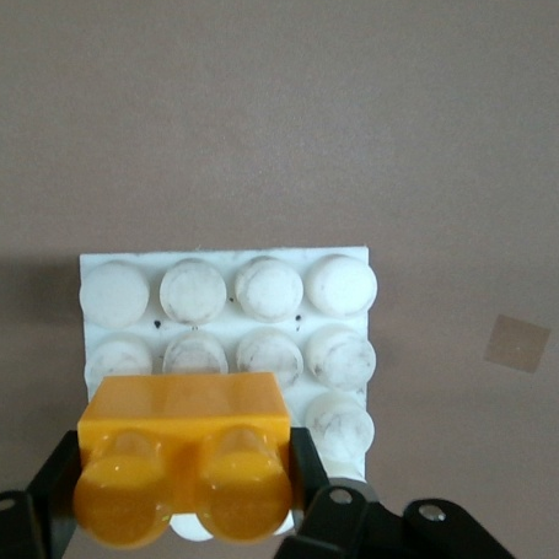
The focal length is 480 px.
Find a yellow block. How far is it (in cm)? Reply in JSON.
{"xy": [172, 442], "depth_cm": 13.7}
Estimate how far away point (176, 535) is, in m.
0.226
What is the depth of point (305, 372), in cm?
20.8
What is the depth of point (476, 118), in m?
0.212
